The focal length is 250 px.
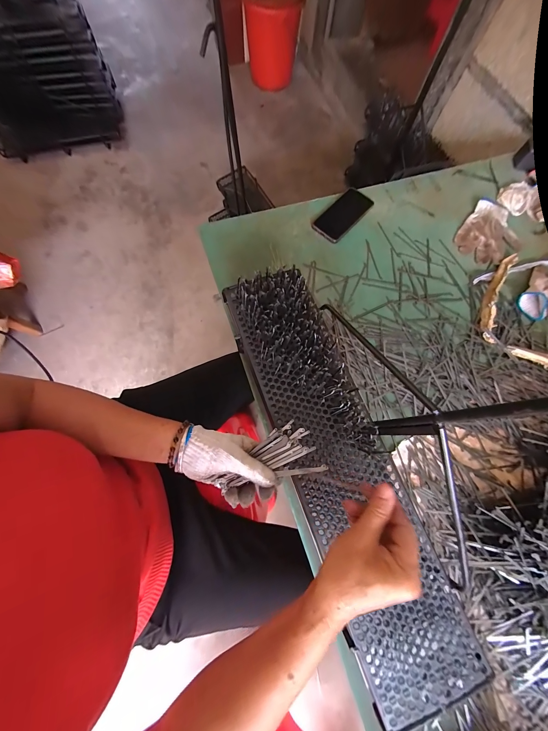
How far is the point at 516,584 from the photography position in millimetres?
363

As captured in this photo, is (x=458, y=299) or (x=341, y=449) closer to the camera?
(x=341, y=449)

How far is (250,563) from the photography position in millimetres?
433

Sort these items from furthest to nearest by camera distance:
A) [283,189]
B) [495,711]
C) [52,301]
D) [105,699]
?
[283,189] → [52,301] → [495,711] → [105,699]

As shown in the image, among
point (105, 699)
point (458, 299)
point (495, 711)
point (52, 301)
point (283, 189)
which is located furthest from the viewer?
point (283, 189)

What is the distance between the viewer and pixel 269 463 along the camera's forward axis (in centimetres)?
33.9

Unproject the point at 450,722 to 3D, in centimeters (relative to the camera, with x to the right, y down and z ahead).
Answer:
(24.3, 49.1, 34.5)

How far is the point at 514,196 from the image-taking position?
644 millimetres

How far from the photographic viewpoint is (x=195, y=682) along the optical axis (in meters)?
0.260

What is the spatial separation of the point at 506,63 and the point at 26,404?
1.543 m

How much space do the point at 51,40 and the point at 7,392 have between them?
6.441 feet

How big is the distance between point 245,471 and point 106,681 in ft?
0.644

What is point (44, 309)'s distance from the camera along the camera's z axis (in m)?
1.136

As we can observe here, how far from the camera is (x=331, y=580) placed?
0.225 meters

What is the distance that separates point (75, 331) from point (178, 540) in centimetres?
111.7

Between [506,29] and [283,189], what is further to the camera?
[283,189]

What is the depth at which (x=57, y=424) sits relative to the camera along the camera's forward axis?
0.280 meters

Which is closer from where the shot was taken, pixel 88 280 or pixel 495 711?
pixel 495 711

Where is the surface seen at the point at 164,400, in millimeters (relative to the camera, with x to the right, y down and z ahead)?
(-240, 76, 549)

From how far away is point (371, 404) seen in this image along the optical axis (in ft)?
1.563

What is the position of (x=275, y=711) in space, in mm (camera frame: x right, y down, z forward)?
(1, 290, 210)

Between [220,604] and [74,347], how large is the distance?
1.190 m

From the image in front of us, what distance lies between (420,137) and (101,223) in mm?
1572
